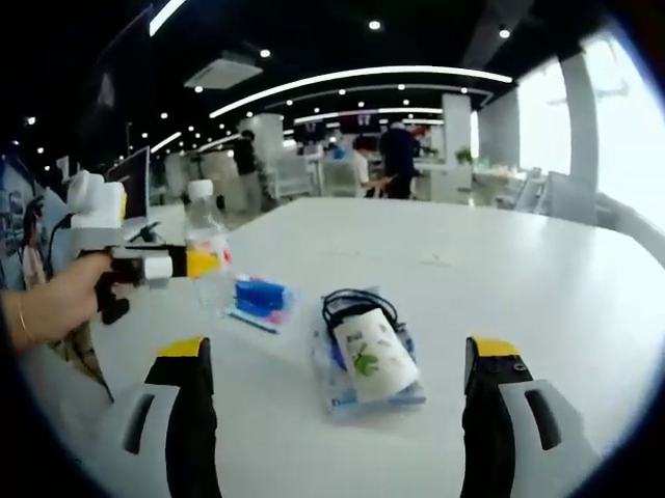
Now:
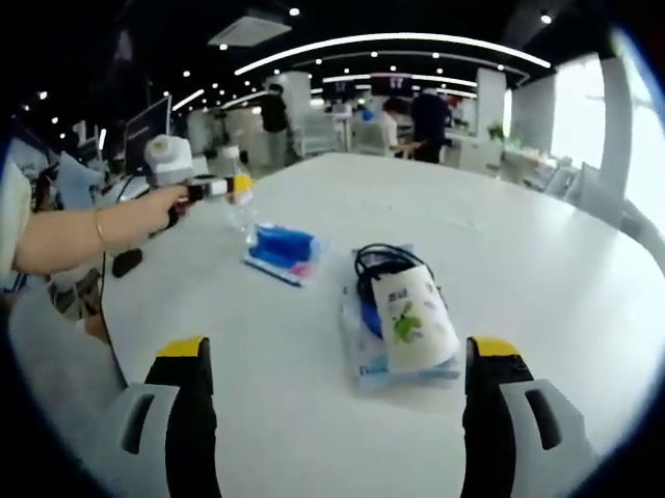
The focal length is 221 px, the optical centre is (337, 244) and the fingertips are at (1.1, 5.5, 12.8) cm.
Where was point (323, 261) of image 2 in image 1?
[296, 309]
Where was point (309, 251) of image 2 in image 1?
[281, 301]
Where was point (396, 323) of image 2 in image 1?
[355, 360]
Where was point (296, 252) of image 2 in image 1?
[271, 302]
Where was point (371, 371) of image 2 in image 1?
[342, 402]
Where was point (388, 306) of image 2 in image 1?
[347, 347]
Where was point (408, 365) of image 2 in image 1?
[372, 395]
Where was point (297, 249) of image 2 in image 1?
[272, 299]
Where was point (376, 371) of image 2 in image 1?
[347, 402]
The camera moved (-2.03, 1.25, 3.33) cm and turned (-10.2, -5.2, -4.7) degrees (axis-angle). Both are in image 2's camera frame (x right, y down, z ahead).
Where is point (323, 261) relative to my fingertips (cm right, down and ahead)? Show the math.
Match in image 1: (296, 309)
Lens distortion: small
With the camera's turn undone = (296, 309) rotated by (10.2, 5.2, 4.7) degrees = (314, 265)
Parallax in x = 314 − 323 = -9 px, too small to triangulate
Estimated depth ≈ 34.5 cm
Right of the camera = (x − centre x) × depth ÷ focal length = (323 − 337) × 34.5 ÷ 221 = -2.2 cm
Down from the camera = (y − centre y) × depth ÷ focal length = (261 − 244) × 34.5 ÷ 221 = 2.7 cm
Offset = (right, down, depth) − fingertips = (-2.2, 2.7, 34.5) − (1.1, 5.5, 12.8) = (-3.3, -2.8, 21.7) cm
If I closed now, would that point be between the fingertips? no
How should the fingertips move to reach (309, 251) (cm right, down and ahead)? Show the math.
Match in image 1: (281, 301)
Lens distortion: small
With the camera's turn undone = (281, 301) rotated by (10.2, 5.2, 4.7) degrees = (300, 256)
Parallax in x = 300 − 309 = -9 px, too small to triangulate
Estimated depth ≈ 31.5 cm
Right of the camera = (x − centre x) × depth ÷ focal length = (309 − 337) × 31.5 ÷ 221 = -4.0 cm
Down from the camera = (y − centre y) × depth ÷ focal length = (251 − 244) × 31.5 ÷ 221 = 1.0 cm
Offset = (right, down, depth) − fingertips = (-4.0, 1.0, 31.5) − (1.1, 5.5, 12.8) = (-5.1, -4.5, 18.7) cm
If I closed now, would that point be between the fingertips? no
